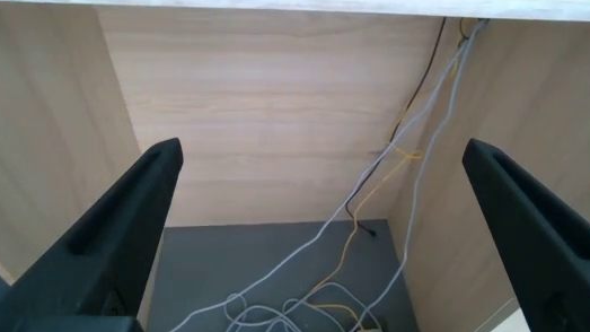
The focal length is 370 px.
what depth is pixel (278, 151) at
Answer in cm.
I'd say 94.9 cm.
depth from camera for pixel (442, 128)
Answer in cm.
Approximately 84.9 cm.
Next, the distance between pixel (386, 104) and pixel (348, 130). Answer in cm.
11.3 cm or so.
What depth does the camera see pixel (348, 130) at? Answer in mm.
Estimated at 915 mm.
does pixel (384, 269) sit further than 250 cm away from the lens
No.
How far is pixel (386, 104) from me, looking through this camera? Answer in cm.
Maybe 86.3 cm.
